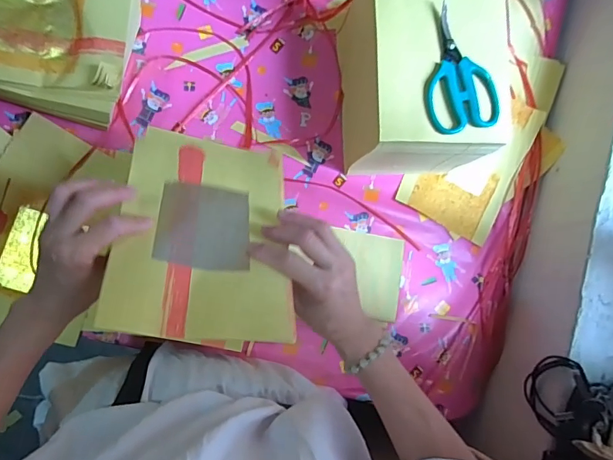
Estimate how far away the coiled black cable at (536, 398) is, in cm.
55.0
